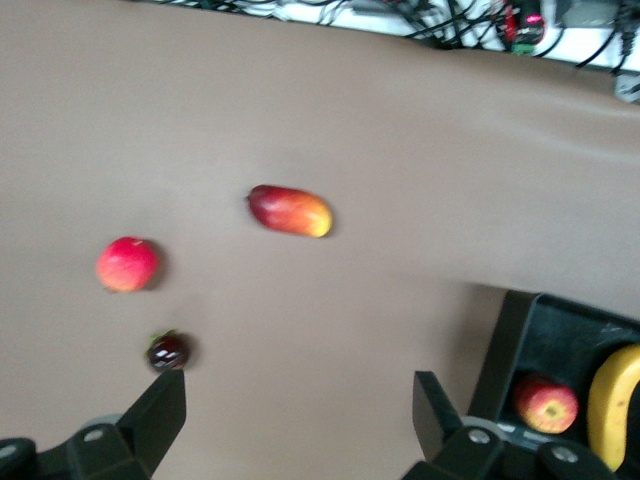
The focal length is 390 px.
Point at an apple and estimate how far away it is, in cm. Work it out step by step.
Pixel: (545, 404)
Edge pixels: (534, 428), (554, 382)
Apparent span = √((554 − 534)² + (428 − 382)²) = 50 px
Actual span ≈ 6.8 cm
Depth = focal length × actual span / apparent span = 390 × 6.8 / 50 = 53.0 cm
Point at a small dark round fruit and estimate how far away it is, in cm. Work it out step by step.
Pixel: (170, 350)
Edge pixels: (146, 353), (190, 348)
Apparent span = √((190 − 146)² + (353 − 348)²) = 44 px
Actual span ≈ 6.2 cm
Depth = focal length × actual span / apparent span = 390 × 6.2 / 44 = 55.0 cm
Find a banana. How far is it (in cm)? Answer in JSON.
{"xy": [616, 379], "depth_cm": 52.4}
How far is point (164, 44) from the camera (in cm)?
59.0
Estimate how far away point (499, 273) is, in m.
0.568
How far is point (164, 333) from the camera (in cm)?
60.6
